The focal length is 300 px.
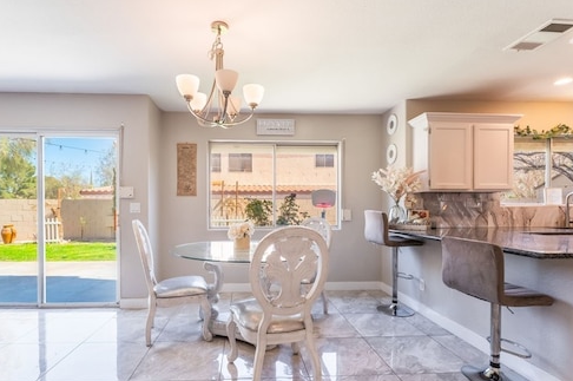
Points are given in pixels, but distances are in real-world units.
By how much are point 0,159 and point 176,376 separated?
3430 millimetres

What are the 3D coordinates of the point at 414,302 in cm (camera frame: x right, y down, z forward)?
(146, 131, 357)

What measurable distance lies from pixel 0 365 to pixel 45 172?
7.20 ft

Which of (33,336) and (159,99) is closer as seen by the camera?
(33,336)

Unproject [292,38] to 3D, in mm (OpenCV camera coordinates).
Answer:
(35, -1132, 2388)

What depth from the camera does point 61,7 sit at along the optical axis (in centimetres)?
193

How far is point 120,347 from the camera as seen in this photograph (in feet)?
7.84

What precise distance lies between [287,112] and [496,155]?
251 centimetres

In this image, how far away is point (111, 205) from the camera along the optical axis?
350cm

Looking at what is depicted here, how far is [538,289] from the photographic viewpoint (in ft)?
7.04

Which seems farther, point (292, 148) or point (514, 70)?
point (292, 148)

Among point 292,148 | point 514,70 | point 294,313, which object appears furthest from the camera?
point 292,148

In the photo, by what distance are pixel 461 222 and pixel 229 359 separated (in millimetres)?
3062

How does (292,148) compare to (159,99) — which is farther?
(292,148)

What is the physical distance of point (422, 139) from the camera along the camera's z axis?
3.60m

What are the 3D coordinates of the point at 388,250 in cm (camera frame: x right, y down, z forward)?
(134, 82, 415)

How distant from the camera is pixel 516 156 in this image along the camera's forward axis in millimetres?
4074

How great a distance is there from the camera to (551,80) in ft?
11.2

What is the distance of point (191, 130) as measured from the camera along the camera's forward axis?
164 inches

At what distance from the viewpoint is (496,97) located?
12.7ft

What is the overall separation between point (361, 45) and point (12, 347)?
3803 mm

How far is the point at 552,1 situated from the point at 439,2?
689mm

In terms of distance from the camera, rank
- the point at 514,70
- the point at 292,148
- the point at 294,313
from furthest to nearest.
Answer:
the point at 292,148 → the point at 514,70 → the point at 294,313
